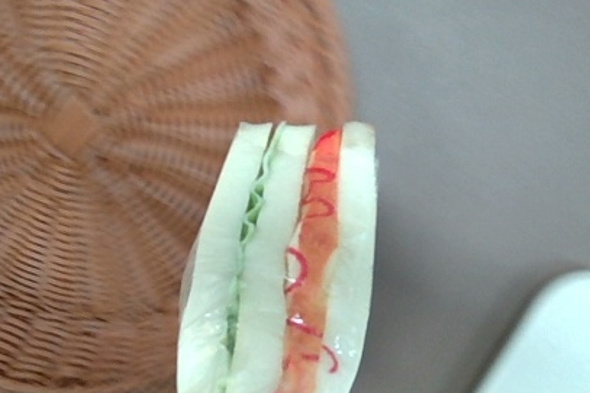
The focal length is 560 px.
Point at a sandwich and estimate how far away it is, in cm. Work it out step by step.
Pixel: (276, 354)
Edges: (177, 359), (355, 375)
Size in the image = √((355 − 177)² + (375 − 359)²) = 179 px
Physical size ≈ 4.1 cm
Distance from the camera = focal length × physical size / size in the image = 560 × 4.1 / 179 = 12.8 cm
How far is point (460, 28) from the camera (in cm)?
28.9
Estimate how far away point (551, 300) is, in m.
0.32
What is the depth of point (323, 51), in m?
0.24
